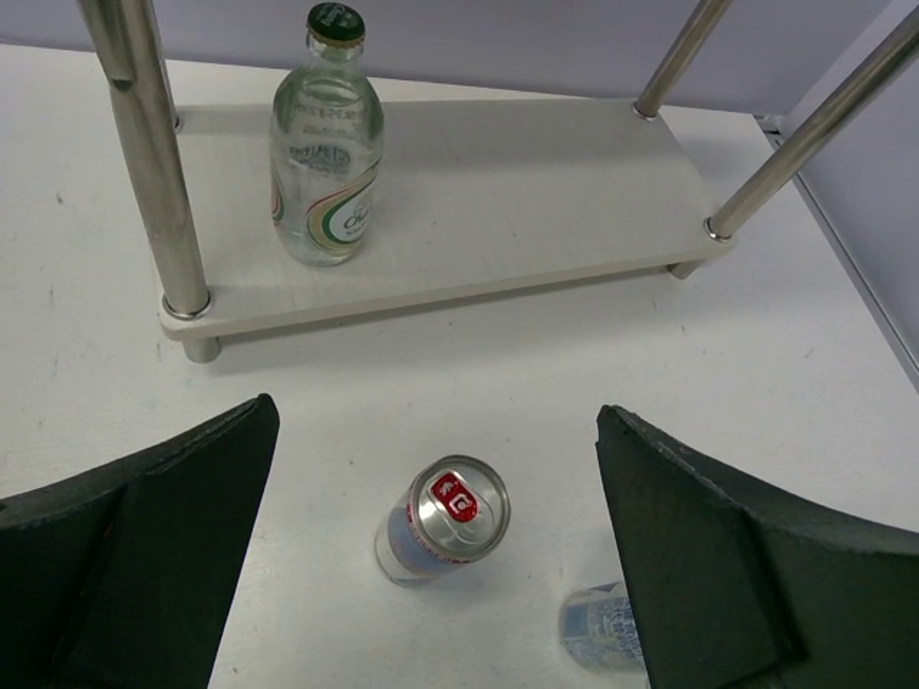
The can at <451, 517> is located 138 millimeters from the end effector's fingertips.
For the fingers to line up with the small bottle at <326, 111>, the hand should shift 66 millimeters to the left.
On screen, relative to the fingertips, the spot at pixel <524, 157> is higher.
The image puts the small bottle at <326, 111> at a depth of 295 millimeters.
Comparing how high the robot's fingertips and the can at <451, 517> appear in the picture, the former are higher.
